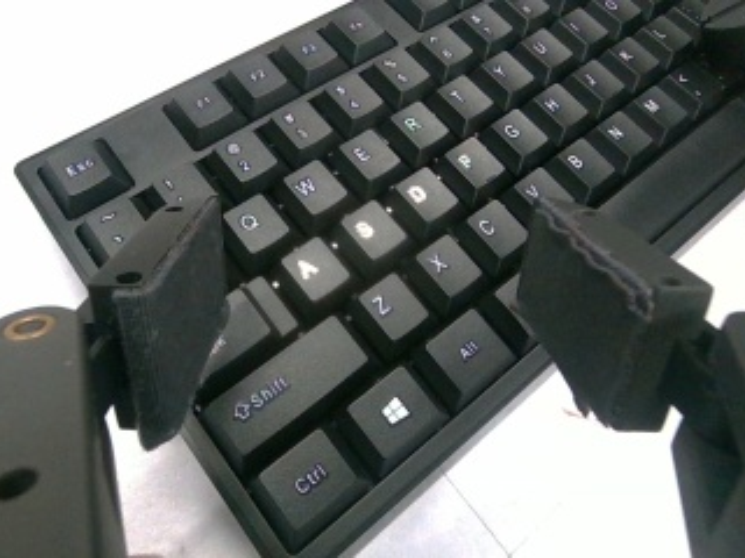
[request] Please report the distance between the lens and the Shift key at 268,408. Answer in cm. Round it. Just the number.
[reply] 11
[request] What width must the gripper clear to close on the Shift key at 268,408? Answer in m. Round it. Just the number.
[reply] 0.02
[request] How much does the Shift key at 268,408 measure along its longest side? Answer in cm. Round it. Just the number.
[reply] 4
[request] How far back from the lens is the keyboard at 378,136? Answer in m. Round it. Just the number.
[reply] 0.14
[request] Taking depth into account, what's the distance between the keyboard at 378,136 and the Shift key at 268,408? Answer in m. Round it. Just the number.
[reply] 0.08
